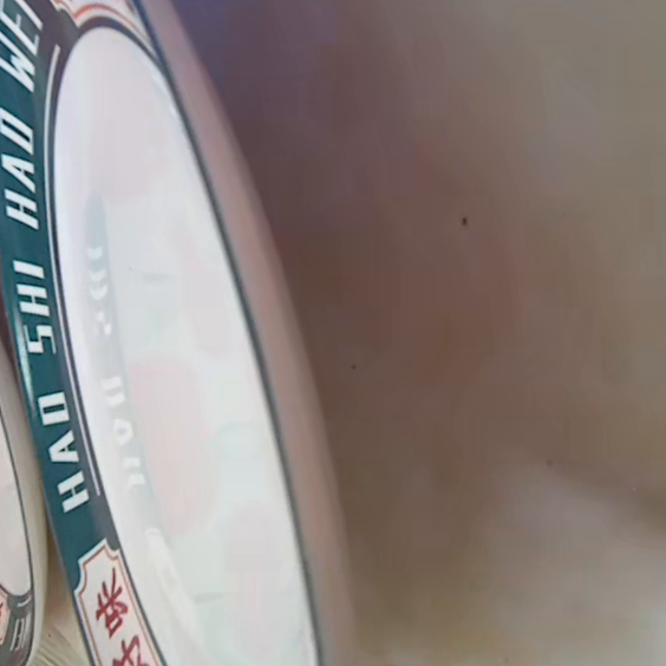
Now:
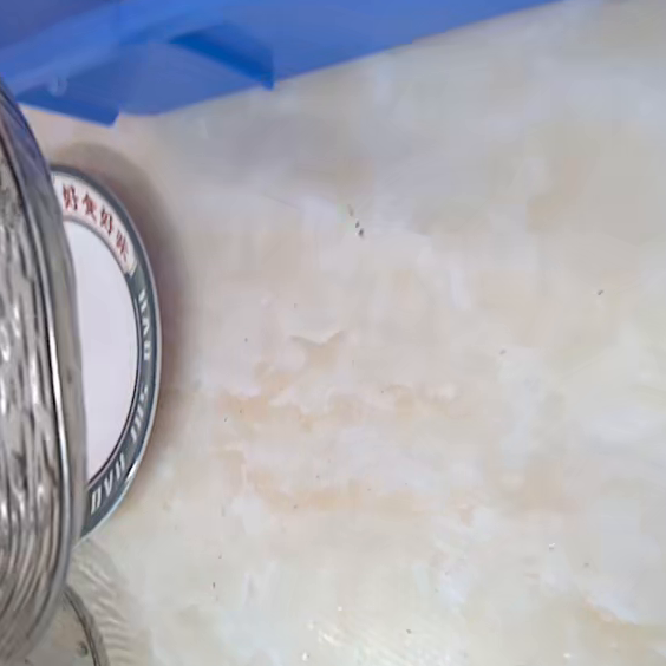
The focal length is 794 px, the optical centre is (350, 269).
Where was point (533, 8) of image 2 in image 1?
out of view
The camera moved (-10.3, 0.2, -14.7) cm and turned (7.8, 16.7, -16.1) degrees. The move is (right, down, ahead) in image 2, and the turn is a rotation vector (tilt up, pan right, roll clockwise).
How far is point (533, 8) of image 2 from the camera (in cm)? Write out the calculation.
Match in image 1: out of view, so can't triangulate
Depth by eye ≈ 28.7 cm
